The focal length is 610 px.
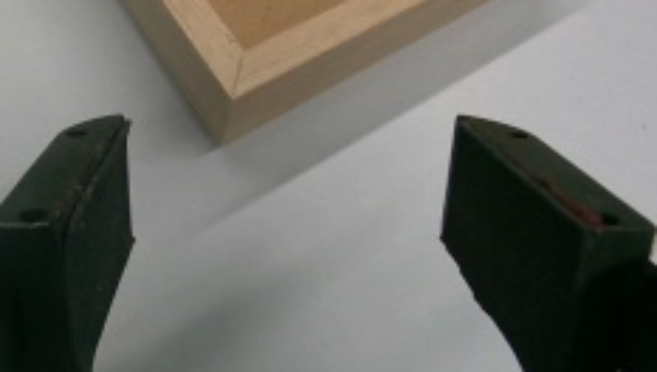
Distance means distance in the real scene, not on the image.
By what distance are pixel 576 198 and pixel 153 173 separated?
0.10 meters

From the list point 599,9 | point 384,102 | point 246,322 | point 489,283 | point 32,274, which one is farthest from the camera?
point 599,9

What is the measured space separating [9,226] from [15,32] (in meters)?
0.10

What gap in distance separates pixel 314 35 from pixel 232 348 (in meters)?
0.07

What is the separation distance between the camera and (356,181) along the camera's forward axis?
6.17 inches

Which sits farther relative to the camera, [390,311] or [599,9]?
[599,9]

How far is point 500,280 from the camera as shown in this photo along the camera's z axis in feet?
0.30

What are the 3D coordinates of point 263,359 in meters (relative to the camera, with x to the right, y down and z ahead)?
(-0.014, 0.037, 0.135)

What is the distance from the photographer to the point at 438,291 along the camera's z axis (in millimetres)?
152

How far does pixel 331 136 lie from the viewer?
0.522 feet

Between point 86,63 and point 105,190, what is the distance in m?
0.08

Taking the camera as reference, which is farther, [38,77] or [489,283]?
[38,77]

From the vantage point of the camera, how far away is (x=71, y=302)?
6.8 centimetres

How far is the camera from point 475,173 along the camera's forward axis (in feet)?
0.31

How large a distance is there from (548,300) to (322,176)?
0.264 ft

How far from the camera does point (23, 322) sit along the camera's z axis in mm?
66

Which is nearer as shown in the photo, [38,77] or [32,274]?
[32,274]

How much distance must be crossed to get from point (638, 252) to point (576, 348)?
0.01 metres

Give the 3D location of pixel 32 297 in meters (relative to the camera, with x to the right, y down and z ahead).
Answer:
(-0.033, 0.013, 0.066)

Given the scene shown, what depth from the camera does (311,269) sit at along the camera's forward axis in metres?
0.14

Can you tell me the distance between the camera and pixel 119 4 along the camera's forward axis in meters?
0.16

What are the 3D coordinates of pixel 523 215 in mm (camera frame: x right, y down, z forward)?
(24, 4, 84)

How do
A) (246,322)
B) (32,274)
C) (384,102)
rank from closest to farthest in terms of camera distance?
(32,274)
(246,322)
(384,102)
